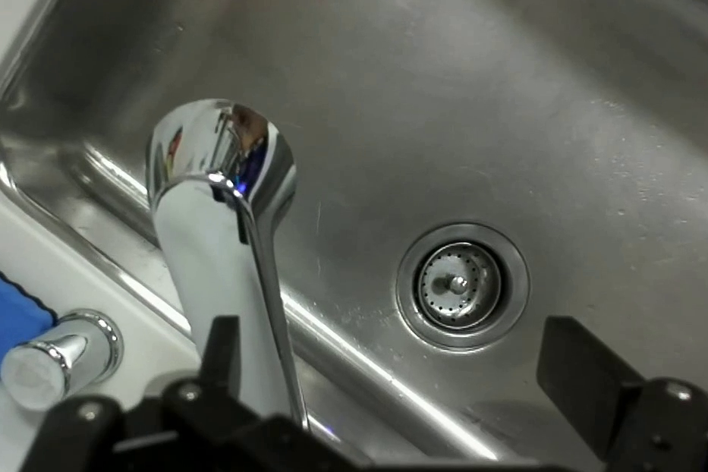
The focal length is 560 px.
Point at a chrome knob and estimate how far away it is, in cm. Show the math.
Location: (68, 359)
Endpoints: (10, 394), (116, 327)
Apparent span = √((116 - 10)² + (394 - 327)²) = 125 px
Physical span ≈ 7.8 cm
Depth = focal length · physical span / apparent span = 560 · 7.8 / 125 = 34.9 cm
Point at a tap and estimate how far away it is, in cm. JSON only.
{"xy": [220, 169], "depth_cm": 19.1}
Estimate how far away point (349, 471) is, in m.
0.085
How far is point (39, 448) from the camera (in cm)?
9.7
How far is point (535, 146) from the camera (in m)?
0.474
